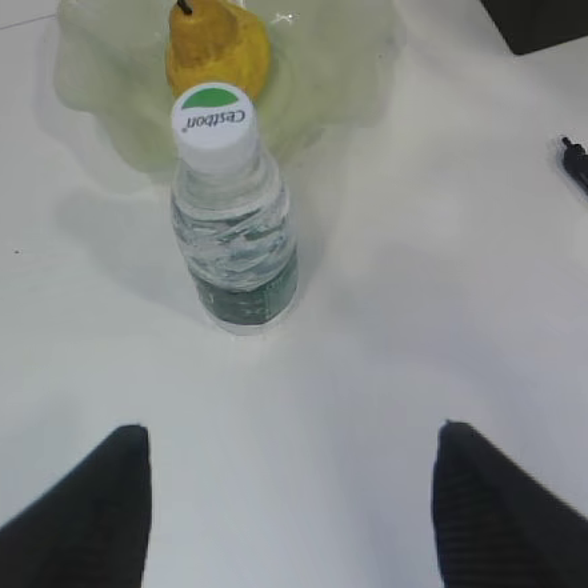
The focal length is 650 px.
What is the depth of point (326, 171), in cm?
44.0
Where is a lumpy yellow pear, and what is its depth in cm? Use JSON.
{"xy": [218, 39], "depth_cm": 39.5}
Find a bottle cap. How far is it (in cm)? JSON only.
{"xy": [215, 123], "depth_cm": 24.1}
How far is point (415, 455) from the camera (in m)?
0.367
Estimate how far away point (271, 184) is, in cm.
27.8
